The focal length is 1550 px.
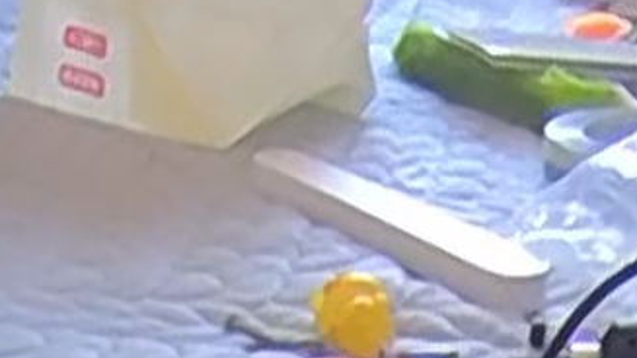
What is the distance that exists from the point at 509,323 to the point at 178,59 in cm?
37.5

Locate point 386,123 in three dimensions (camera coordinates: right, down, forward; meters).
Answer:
(0.049, -0.040, 1.122)

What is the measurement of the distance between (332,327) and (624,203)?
0.189 meters

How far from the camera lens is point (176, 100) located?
1.075 meters

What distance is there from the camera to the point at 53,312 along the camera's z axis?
2.556ft

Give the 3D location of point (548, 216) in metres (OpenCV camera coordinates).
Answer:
(0.127, 0.021, 0.863)

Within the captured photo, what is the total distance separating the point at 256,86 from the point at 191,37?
5.5 centimetres

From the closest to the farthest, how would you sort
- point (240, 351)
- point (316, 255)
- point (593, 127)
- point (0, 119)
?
point (240, 351), point (316, 255), point (593, 127), point (0, 119)

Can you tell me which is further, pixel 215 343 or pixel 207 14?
pixel 207 14

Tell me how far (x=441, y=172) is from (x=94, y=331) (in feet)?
1.169

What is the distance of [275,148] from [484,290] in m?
0.259

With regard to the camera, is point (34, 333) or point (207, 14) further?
point (207, 14)

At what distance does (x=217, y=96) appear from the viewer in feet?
3.492

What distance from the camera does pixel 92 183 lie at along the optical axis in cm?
99.8

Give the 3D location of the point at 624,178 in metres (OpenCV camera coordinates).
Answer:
(0.163, 0.000, 0.835)

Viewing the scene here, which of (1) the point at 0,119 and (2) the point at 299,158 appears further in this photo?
(1) the point at 0,119

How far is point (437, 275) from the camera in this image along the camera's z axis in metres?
0.825

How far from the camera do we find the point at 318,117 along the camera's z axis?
1.089 meters

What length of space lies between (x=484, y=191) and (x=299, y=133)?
5.44 inches

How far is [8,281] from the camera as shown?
818mm

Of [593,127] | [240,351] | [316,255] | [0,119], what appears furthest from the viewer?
[0,119]

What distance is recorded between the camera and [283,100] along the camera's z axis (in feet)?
3.530

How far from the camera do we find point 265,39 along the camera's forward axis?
106.1 cm
